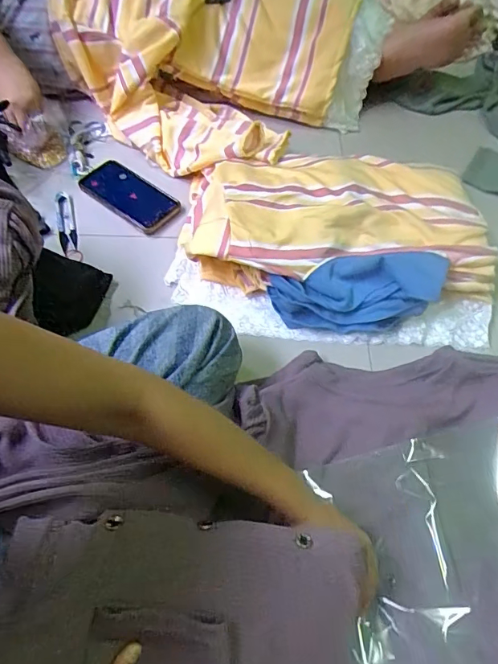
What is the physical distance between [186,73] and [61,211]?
1.076 ft

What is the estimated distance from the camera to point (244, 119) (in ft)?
2.683

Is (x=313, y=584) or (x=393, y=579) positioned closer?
(x=313, y=584)

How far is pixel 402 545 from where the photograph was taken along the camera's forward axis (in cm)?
49.7

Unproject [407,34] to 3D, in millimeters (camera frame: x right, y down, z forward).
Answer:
(283, -529, 815)

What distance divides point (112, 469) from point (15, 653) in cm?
14.3

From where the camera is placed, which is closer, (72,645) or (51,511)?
(72,645)

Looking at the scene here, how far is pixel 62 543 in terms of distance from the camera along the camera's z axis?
14.43 inches

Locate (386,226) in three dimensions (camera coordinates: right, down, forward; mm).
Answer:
(188, -144, 625)

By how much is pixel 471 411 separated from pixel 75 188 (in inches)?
26.02

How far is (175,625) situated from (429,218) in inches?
22.72

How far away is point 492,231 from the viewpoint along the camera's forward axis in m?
0.687

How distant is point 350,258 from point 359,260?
1.2cm

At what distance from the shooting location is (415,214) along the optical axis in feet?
2.112

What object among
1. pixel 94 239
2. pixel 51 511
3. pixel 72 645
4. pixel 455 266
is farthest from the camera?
pixel 94 239

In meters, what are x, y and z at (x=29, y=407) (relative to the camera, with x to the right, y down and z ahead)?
(-0.135, 0.046, 0.281)

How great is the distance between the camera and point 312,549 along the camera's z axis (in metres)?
0.385

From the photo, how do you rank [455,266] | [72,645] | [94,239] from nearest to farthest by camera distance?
[72,645], [455,266], [94,239]

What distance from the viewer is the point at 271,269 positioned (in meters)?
0.594

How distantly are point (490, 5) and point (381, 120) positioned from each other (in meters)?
0.449

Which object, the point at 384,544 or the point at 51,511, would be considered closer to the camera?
the point at 51,511

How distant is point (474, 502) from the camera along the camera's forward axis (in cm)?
50.9

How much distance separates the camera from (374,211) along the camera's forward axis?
2.066 feet
